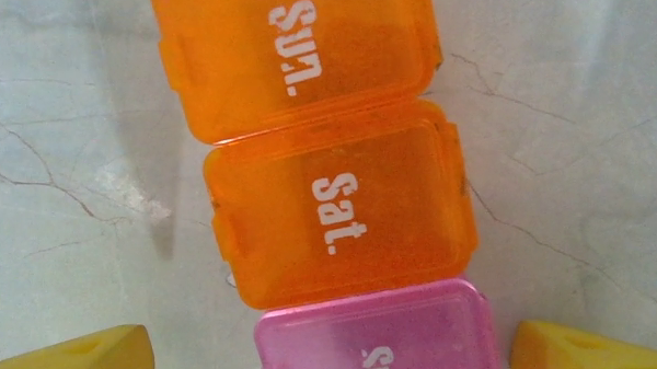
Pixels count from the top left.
1. How far must I translate sideways so my jaws align with the pink box at pixel [377, 362]?
I'd say 0.9 centimeters right.
2. how far do my fingers have to go to hit the containers at pixel [318, 106], each way
Go 0.2 centimeters left, 5.1 centimeters up and 0.5 centimeters forward.
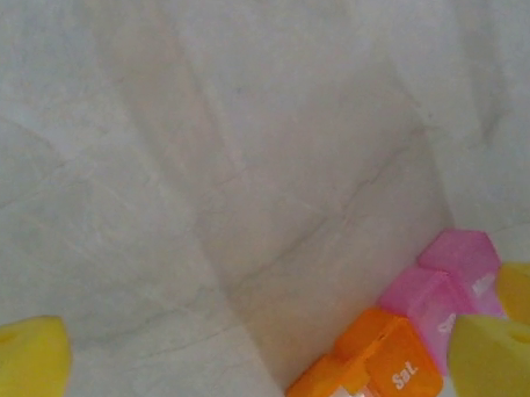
3. How far must I translate sideways so my jaws align with the orange boxes at pixel [391, 366]?
I'd say 5.3 centimeters right.
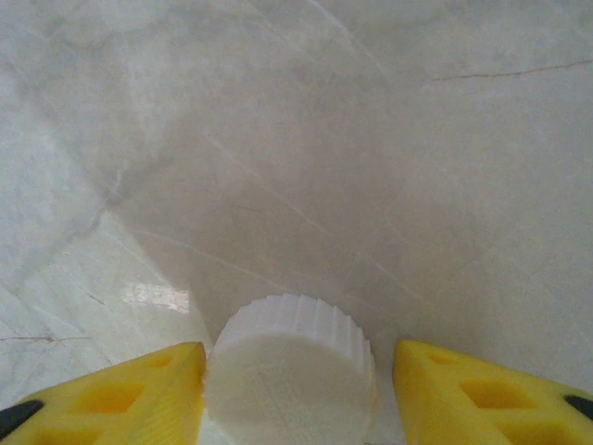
4. How far must I translate sideways so my jaws align with the white ribbed cap?
I'd say 0.2 centimeters left.
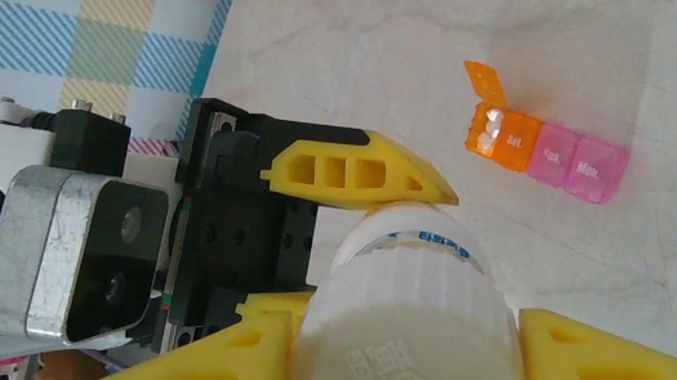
5. How far must I translate sideways so my jaws align with the containers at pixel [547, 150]?
I'd say 10.2 centimeters right.
